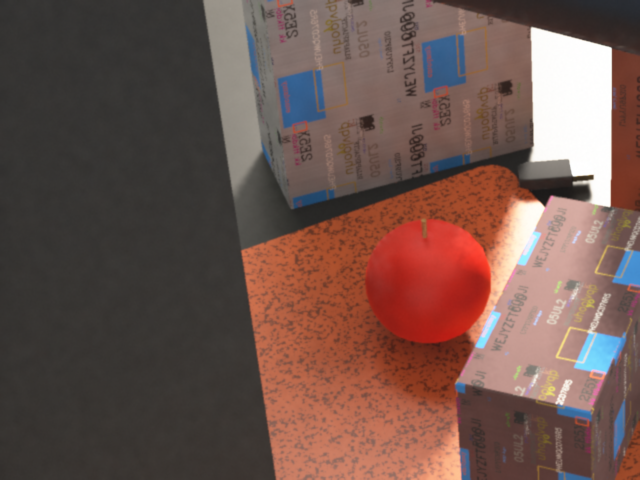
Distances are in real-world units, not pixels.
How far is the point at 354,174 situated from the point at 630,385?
0.245 metres

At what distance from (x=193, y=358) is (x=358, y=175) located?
30.5 cm

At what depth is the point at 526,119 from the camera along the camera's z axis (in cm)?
106.5

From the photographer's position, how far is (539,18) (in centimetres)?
53.0

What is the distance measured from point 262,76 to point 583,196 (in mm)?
187

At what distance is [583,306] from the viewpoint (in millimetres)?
850

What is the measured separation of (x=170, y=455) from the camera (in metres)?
0.798

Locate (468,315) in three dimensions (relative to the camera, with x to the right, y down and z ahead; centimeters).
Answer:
(7.2, 3.7, 93.0)

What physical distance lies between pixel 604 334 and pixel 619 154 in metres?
0.162

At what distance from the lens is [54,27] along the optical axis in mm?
660

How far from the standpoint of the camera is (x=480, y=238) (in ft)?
3.336

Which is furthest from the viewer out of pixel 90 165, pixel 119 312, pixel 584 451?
pixel 584 451

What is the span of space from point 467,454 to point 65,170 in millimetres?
249

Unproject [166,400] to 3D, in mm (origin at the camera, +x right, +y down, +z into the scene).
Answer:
(-63, 66, 779)

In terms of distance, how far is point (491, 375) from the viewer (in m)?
0.822

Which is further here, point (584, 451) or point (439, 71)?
point (439, 71)

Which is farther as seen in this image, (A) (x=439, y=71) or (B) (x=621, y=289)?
(A) (x=439, y=71)

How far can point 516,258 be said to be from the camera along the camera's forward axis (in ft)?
3.285

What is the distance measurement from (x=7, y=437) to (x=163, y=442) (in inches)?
2.63

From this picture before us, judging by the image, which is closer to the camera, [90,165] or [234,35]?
[90,165]

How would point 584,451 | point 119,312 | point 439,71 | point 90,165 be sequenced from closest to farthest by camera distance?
point 90,165, point 119,312, point 584,451, point 439,71

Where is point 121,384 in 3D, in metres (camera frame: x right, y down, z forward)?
(-0.080, 0.058, 0.766)

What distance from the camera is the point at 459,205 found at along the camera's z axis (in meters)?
1.040
